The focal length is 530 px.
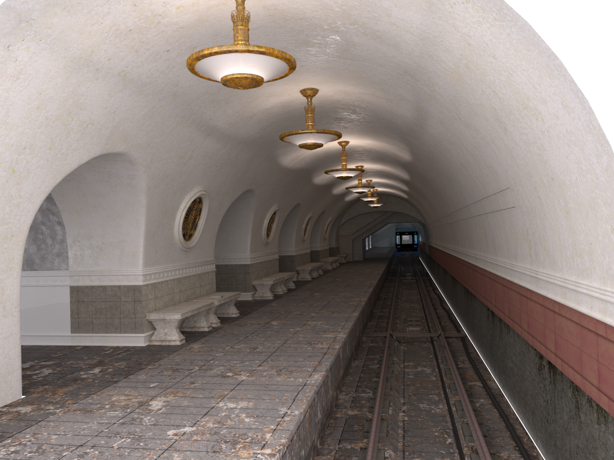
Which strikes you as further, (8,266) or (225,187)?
(225,187)

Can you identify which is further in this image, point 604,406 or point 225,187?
point 225,187

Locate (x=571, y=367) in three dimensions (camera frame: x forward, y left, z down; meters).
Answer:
(4.81, -2.39, 1.24)

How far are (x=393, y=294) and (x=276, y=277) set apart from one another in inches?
346

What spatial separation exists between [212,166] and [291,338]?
11.5 ft

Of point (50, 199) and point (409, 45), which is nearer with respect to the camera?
point (409, 45)

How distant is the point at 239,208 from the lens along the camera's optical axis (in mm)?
14040

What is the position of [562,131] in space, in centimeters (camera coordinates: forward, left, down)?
(393, -189, -73)

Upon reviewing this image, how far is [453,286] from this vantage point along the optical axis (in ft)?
58.5

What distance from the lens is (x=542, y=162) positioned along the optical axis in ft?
15.5

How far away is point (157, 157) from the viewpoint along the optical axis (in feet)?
25.9

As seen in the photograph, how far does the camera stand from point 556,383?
5.68 m

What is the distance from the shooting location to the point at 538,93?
3960 mm

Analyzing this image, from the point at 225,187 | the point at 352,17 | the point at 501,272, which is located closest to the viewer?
the point at 352,17

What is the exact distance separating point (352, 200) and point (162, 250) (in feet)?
70.6

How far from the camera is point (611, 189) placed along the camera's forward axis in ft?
11.4

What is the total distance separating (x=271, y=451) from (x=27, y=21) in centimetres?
398

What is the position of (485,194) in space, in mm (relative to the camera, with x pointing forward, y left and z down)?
(8139, -2730, -546)

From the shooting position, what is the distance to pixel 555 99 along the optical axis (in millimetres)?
3738

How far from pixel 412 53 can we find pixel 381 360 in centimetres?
707

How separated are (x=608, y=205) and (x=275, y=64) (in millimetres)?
2905

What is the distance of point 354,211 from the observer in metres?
32.5

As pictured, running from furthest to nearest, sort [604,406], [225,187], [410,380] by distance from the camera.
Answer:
[225,187], [410,380], [604,406]
